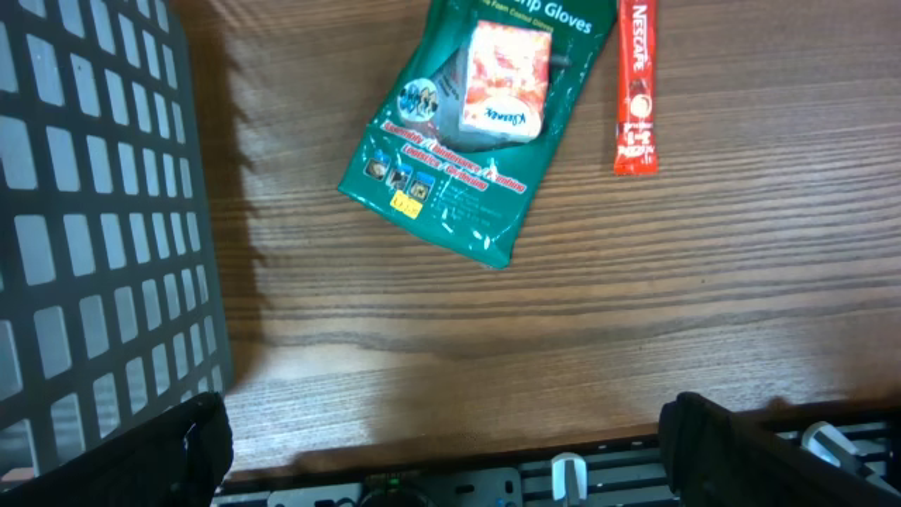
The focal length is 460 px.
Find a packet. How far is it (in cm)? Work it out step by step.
Position in the image: (468, 126)
Edges: (402, 69), (560, 137)
Size in the image = √((560 − 402)² + (137 − 69)²) = 172 px
Actual size ≈ 12.5 cm
Distance from the camera = focal length × actual size / size in the image = 460 × 12.5 / 172 = 33.4 cm
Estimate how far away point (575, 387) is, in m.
0.372
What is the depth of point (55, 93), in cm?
18.8
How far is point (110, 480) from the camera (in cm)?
6.4
